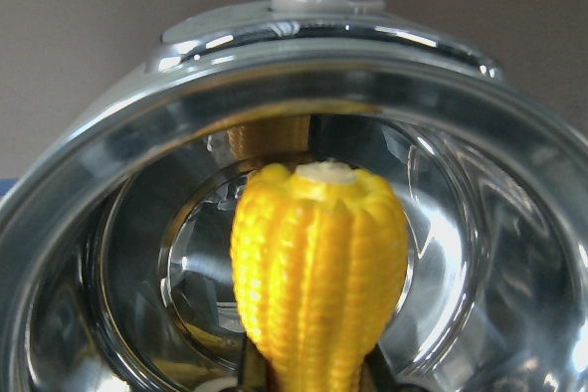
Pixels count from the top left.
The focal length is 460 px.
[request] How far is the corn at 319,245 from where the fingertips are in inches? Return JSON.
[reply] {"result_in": 2.4}
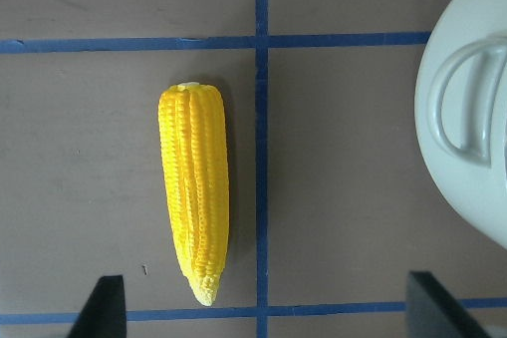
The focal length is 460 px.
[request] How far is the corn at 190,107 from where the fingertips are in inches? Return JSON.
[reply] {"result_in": 7.2}
